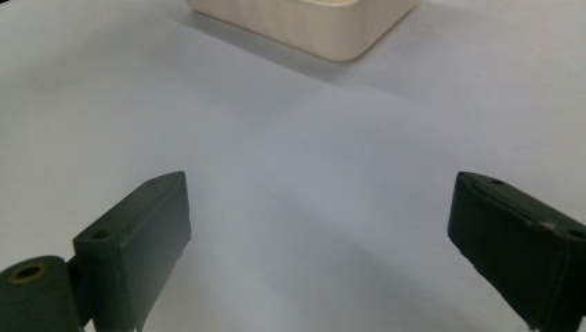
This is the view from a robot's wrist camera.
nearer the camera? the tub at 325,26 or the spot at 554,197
The spot at 554,197.
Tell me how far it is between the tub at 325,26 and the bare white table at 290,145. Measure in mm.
Roughly 86 mm.
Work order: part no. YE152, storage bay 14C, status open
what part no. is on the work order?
The part number is YE152.
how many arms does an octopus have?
Eight arms
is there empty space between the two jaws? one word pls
Yes
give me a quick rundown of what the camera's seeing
A plain white surface fills most of the view, with soft shadows across it. A cream-coloured container with rounded corners is cut off by the top edge, and two dark gripper jaws come in from the left and right.
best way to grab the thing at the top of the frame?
Pinch one side wall gently
